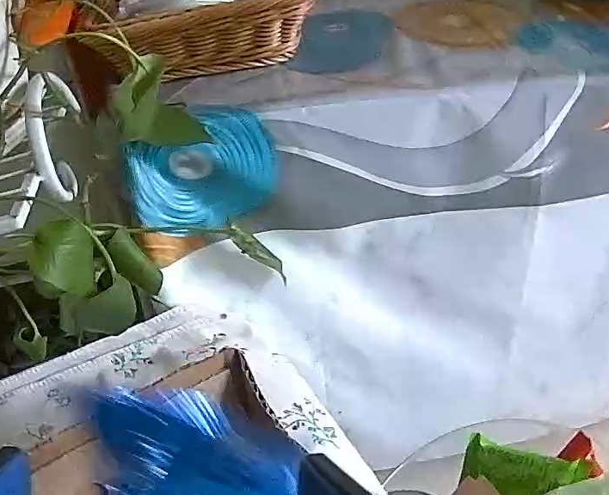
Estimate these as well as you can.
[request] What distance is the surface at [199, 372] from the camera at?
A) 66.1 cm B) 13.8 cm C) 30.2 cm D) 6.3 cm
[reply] C
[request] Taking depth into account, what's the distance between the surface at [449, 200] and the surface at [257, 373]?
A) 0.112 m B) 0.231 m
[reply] B
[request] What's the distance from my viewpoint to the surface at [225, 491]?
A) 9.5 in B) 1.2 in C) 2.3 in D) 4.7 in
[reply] D
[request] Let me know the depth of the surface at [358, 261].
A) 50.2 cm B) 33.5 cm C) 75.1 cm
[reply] A
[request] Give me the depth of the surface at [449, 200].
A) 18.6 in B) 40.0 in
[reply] A
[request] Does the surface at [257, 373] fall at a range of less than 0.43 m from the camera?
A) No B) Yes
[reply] B
